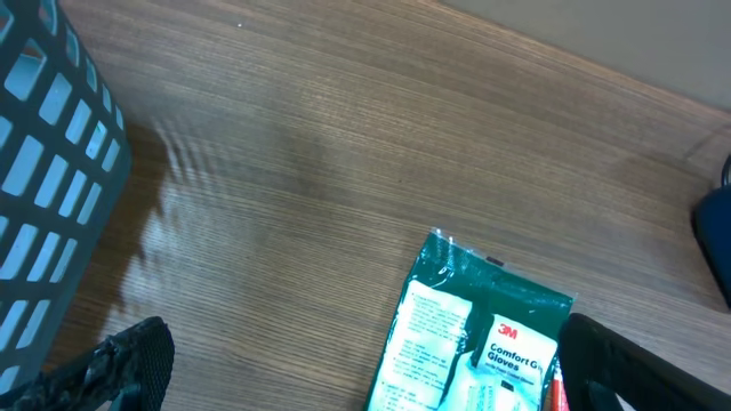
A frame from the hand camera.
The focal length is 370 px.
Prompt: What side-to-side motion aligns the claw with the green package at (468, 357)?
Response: 3.1in right.

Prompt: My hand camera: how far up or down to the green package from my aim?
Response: 6.1in down.

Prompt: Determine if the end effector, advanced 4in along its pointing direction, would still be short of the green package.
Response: Yes.

